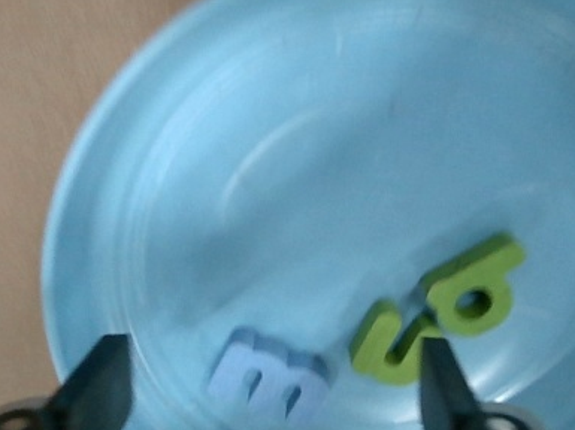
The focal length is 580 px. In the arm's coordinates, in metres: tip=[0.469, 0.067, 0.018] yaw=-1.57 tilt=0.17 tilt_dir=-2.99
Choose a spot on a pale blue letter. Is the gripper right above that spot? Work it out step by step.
Pale blue letter: pixel (268, 375)
Where the gripper would land: (276, 334)
Offset right in the image ~ -0.003 m
Offset up in the image ~ -0.014 m
Image right, in the arm's axes = (cos(yaw), sin(yaw)) = (cos(-1.57), sin(-1.57)) = (0.001, -1.000)
Image up, in the arm's axes = (-sin(yaw), cos(yaw)) = (1.000, 0.001)
Move = offset right * image right + offset up * image up = -0.003 * (0.001, -1.000) + (-0.014) * (1.000, 0.001) = (-0.014, 0.003) m
Target = tip + move = (0.469, 0.067) + (-0.014, 0.003) = (0.455, 0.070) m
Length of the move = sqrt((-0.014)**2 + 0.003**2) = 0.014 m
Lined up (within 0.02 m)? 0.014 < 0.02, so yes
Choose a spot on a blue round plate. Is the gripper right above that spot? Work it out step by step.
Blue round plate: pixel (396, 33)
Where the gripper would land: (276, 334)
Offset right in the image ~ 0.036 m
Offset up in the image ~ 0.094 m
Image right, in the arm's axes = (cos(yaw), sin(yaw)) = (cos(-1.57), sin(-1.57)) = (0.001, -1.000)
Image up, in the arm's axes = (-sin(yaw), cos(yaw)) = (1.000, 0.001)
Move = offset right * image right + offset up * image up = 0.036 * (0.001, -1.000) + 0.094 * (1.000, 0.001) = (0.094, -0.036) m
Target = tip + move = (0.469, 0.067) + (0.094, -0.036) = (0.563, 0.031) m
Length of the move = sqrt(0.094**2 + (-0.036)**2) = 0.101 m
Lined up (within 0.02 m)? 0.101 >= 0.02, so no
